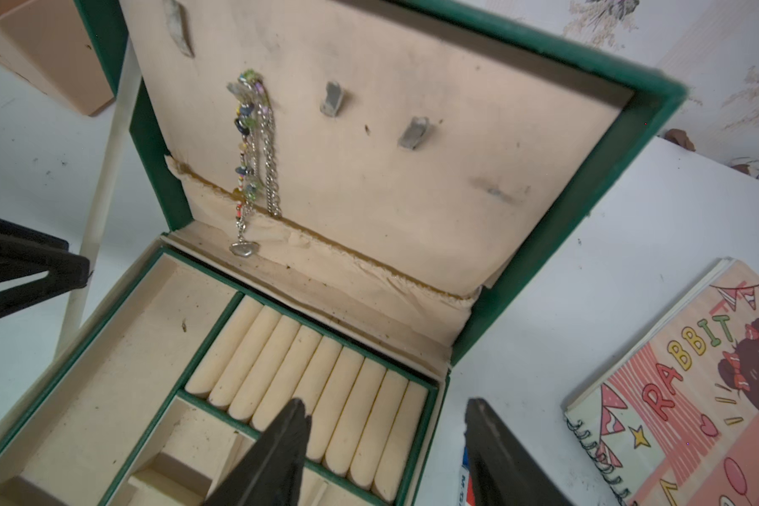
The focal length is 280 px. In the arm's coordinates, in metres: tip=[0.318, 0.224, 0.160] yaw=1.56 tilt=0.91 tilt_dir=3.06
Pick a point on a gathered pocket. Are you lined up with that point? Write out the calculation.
Gathered pocket: at (369, 263)
Going straight down, the gripper lands at: (369, 404)
Offset right in the picture ≈ -0.004 m
Offset up in the picture ≈ 0.076 m
Picture right, in the arm's axes = (cos(yaw), sin(yaw)) = (cos(1.56), sin(1.56)) = (0.011, 1.000)
Picture up, in the arm's axes = (-sin(yaw), cos(yaw)) = (-1.000, 0.011)
Move = offset right × picture right + offset up × picture up = -0.004 × (0.011, 1.000) + 0.076 × (-1.000, 0.011) = (-0.076, -0.003) m
Target = tip + move = (0.318, 0.224) + (-0.076, -0.003) = (0.242, 0.221) m
Length of the move = √((-0.076)² + (-0.003)²) = 0.076 m
Lined up (within 0.02 m)? 0.076 ≥ 0.02, so no
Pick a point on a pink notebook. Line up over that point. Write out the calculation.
Pink notebook: at (684, 395)
Going straight down, the gripper lands at: (369, 404)
Offset right in the picture ≈ 0.281 m
Offset up in the picture ≈ 0.006 m
Picture right, in the arm's axes = (cos(yaw), sin(yaw)) = (cos(1.56), sin(1.56)) = (0.011, 1.000)
Picture up, in the arm's axes = (-sin(yaw), cos(yaw)) = (-1.000, 0.011)
Move = offset right × picture right + offset up × picture up = 0.281 × (0.011, 1.000) + 0.006 × (-1.000, 0.011) = (-0.003, 0.281) m
Target = tip + move = (0.318, 0.224) + (-0.003, 0.281) = (0.315, 0.505) m
Length of the move = √((-0.003)² + 0.281²) = 0.281 m
Already lined up (within 0.02 m)? 0.281 ≥ 0.02, so no
